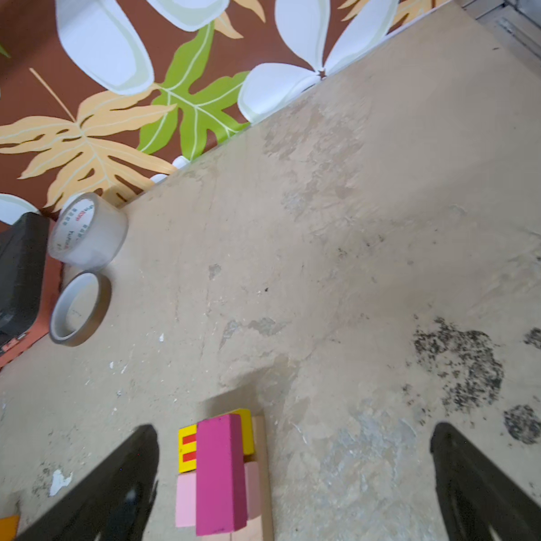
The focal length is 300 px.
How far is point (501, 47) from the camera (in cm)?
28.4
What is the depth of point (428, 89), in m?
0.30
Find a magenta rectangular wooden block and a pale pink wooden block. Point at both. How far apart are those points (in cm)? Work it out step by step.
Magenta rectangular wooden block: pixel (222, 500), depth ≈ 18.6 cm
Pale pink wooden block: pixel (252, 470), depth ≈ 20.7 cm
Difference across the image ≈ 1.6 cm
Depth difference = 20.7 − 18.6 = 2.1 cm
Distance = √(difference across the image² + depth difference²) = √(1.6² + 2.1²) = 2.6 cm
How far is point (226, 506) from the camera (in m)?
0.18
